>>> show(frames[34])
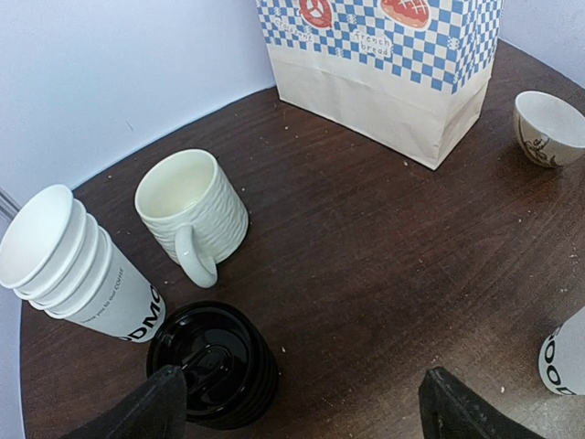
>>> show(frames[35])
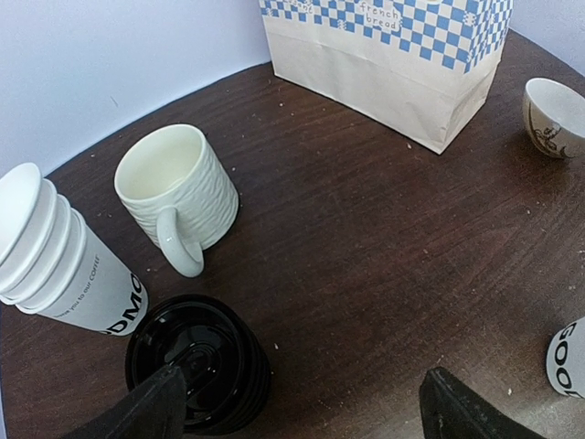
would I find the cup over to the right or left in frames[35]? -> left
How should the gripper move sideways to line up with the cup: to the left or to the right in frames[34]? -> left
